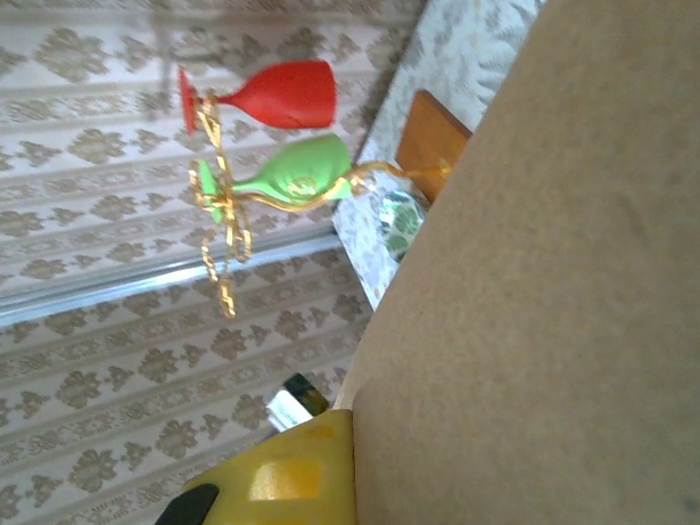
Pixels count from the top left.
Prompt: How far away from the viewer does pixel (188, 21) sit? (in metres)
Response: 0.494 metres

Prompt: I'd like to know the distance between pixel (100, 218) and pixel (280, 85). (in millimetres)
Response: 414 millimetres

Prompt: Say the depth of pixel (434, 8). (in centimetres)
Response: 57.6 centimetres

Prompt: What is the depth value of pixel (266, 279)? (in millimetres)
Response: 990 millimetres

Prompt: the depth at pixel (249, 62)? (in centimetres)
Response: 57.5 centimetres

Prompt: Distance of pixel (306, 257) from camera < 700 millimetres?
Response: no

